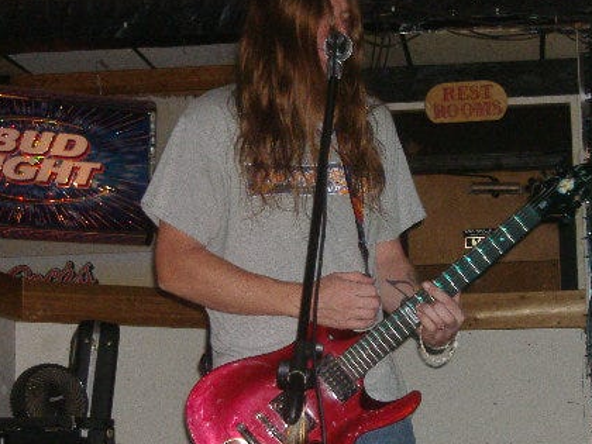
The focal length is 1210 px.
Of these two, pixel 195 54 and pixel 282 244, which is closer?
pixel 282 244

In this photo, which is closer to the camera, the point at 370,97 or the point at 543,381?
the point at 370,97

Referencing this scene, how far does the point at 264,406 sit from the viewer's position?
7.51ft

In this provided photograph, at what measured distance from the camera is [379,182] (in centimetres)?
239

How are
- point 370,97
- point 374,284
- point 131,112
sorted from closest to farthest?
point 374,284 → point 370,97 → point 131,112

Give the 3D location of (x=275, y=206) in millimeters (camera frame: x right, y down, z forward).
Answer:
(-39, -30, 2308)

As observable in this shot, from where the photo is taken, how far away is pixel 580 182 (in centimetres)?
340

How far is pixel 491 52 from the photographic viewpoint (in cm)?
836

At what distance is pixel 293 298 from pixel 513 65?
6622 millimetres

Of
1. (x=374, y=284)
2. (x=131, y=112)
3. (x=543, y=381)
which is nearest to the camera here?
(x=374, y=284)

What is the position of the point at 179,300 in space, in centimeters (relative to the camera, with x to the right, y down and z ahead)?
(-54, 37, 563)

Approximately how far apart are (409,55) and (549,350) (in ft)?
10.1

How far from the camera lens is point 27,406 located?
4605 mm

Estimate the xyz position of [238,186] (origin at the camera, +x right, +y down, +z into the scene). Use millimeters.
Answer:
(-110, -68, 2331)

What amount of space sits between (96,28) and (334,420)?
5.29 meters

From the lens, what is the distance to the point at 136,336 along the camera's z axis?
565cm

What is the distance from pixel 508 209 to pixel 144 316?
608 cm

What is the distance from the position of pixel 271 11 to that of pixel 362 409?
85 centimetres

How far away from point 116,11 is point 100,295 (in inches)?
93.1

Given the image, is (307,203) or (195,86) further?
(195,86)

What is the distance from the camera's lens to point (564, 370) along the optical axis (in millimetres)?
5773

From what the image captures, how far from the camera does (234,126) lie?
2.39 meters

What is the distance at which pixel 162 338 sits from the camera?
5.64 meters
